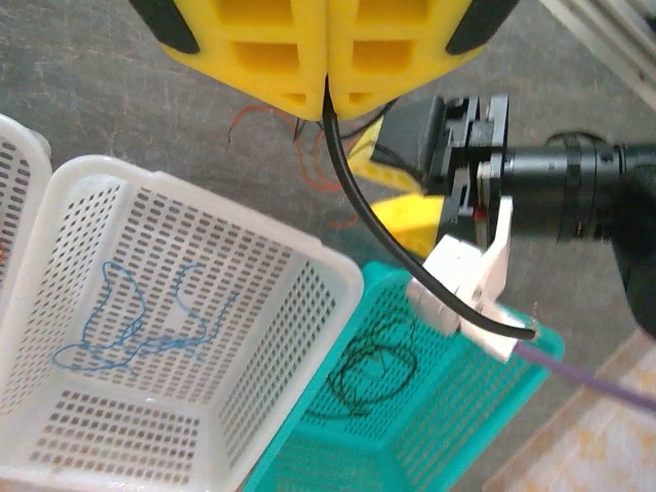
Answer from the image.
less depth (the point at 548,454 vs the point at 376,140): the point at 376,140
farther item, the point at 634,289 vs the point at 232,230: the point at 232,230
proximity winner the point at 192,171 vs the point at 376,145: the point at 376,145
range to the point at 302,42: 6.1 cm
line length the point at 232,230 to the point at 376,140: 23.1 cm
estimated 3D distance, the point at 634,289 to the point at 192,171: 36.2 cm
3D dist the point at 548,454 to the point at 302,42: 88.5 cm
